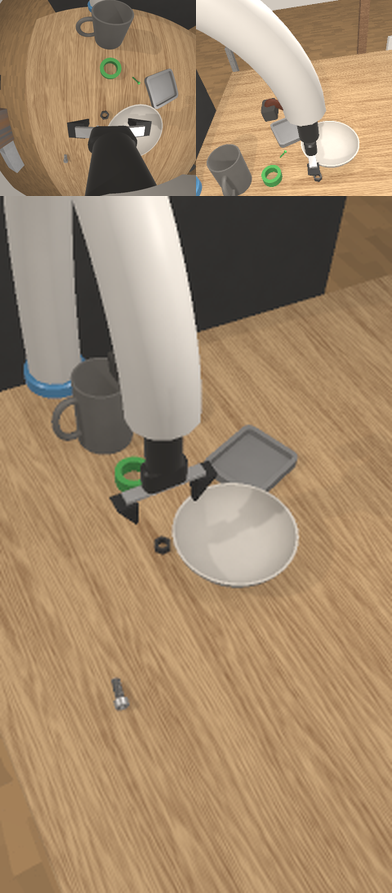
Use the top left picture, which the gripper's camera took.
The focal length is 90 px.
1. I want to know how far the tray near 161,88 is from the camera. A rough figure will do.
The tray near 161,88 sits about 8 in away.
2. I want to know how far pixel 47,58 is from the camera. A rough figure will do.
Pixel 47,58 sits about 9 in away.
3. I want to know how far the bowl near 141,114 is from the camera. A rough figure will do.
The bowl near 141,114 sits about 9 in away.
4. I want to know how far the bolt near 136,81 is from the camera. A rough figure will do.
The bolt near 136,81 sits about 8 in away.
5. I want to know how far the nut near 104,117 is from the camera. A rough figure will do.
The nut near 104,117 sits about 9 in away.
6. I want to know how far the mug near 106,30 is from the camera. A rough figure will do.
The mug near 106,30 sits about 5 in away.
